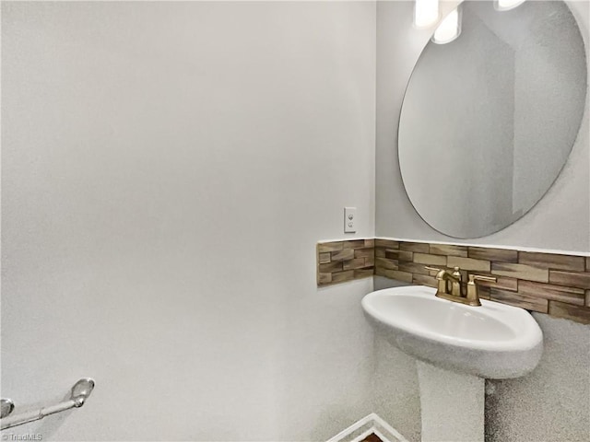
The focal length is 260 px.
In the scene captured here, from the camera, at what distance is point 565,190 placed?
77 cm

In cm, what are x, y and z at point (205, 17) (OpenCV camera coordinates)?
(-31, -69, 87)

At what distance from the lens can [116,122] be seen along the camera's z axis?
29.7 inches

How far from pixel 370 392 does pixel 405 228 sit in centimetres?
86

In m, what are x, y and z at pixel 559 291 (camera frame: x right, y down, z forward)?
(0.79, 0.21, 0.77)

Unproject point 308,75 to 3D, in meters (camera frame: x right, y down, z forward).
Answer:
(0.06, -0.61, 1.07)

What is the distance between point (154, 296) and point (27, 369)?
33 cm

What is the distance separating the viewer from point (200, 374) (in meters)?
0.88

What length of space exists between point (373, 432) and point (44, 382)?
1.38m

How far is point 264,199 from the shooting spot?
98cm

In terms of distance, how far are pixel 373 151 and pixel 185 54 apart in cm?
90

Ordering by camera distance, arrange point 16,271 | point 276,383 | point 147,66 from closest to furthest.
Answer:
point 16,271 < point 147,66 < point 276,383

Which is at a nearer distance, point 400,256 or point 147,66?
point 147,66

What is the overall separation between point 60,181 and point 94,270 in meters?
0.26

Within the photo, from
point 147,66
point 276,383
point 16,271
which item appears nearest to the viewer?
point 16,271

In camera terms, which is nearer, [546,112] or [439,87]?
[546,112]

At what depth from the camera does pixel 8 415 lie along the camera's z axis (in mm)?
649

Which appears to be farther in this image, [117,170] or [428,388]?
[428,388]

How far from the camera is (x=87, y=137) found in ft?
2.37

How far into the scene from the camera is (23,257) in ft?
2.17

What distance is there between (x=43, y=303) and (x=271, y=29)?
3.82 feet

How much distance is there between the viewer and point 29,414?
64cm

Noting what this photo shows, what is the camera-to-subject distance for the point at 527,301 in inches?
32.7
